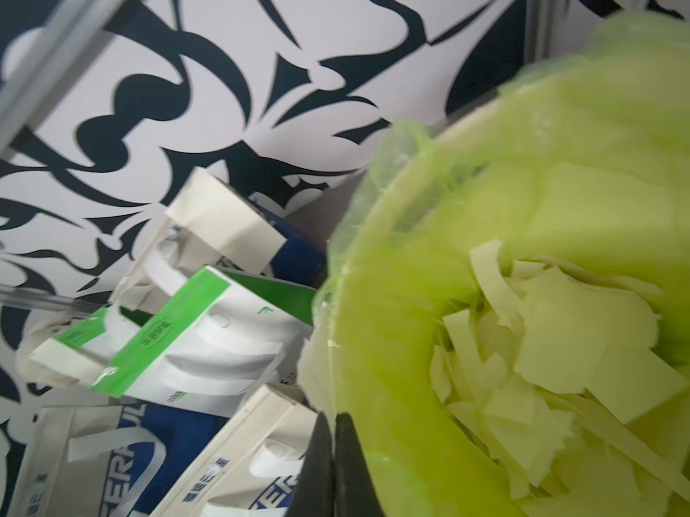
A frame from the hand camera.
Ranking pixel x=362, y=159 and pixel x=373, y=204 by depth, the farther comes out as pixel x=362, y=159.
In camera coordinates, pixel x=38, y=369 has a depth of 56 centimetres.
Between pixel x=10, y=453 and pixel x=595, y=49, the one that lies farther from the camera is pixel x=10, y=453.
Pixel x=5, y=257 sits 61 centimetres from the camera.
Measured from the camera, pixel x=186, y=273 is 36 centimetres away.
